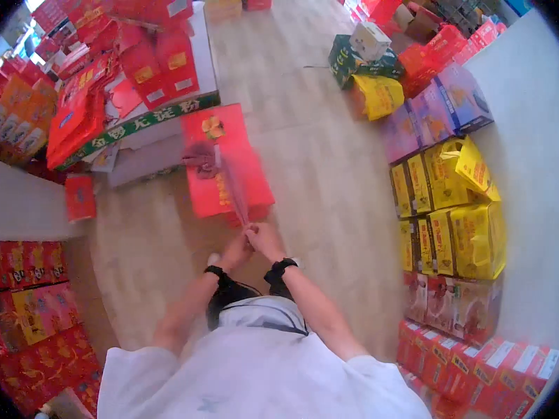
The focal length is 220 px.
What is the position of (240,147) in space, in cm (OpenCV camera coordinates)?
(-14.2, -22.8, 75.6)

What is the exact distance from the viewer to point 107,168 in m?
1.232

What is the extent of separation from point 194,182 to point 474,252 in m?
1.494

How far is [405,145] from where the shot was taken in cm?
145.5

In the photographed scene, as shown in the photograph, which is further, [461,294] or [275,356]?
[461,294]

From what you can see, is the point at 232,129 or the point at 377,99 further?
the point at 377,99

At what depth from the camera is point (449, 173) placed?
1.107 meters

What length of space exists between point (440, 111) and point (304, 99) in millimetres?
1240

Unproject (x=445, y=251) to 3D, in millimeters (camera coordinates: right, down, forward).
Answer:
(1124, 283, 1116)

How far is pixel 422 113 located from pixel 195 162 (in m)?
1.540

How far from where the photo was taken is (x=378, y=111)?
148.6 centimetres

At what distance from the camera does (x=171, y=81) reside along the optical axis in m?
0.579

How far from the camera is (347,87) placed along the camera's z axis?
1.610 metres

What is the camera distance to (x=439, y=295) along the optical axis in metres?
1.251

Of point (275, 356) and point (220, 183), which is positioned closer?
point (275, 356)

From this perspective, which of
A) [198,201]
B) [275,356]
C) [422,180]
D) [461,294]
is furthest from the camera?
[422,180]

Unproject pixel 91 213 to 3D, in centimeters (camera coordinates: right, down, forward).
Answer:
(-150.8, 2.7, 123.4)

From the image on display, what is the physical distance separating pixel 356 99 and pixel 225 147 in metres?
1.397

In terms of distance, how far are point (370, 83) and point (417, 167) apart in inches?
31.08

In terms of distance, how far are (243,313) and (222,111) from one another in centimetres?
72.1

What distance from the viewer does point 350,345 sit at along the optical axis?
337mm

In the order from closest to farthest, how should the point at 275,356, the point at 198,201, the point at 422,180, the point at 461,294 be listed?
the point at 275,356, the point at 198,201, the point at 461,294, the point at 422,180

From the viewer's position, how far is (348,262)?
1684mm
